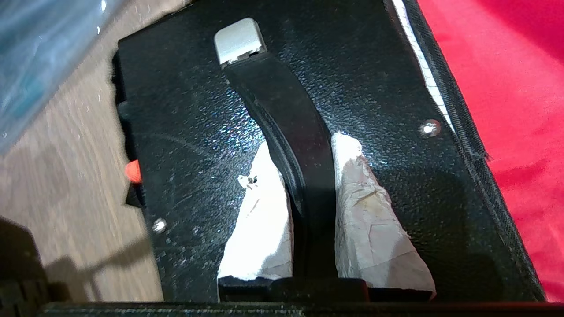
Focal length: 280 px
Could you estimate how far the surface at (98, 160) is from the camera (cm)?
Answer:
Approx. 46.1 centimetres
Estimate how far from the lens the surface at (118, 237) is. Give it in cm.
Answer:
Approx. 43.0 centimetres
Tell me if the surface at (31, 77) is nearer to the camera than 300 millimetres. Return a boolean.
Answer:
False
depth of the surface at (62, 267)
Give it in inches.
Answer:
Approx. 17.9 inches
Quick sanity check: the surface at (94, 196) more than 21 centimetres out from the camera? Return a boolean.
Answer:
True
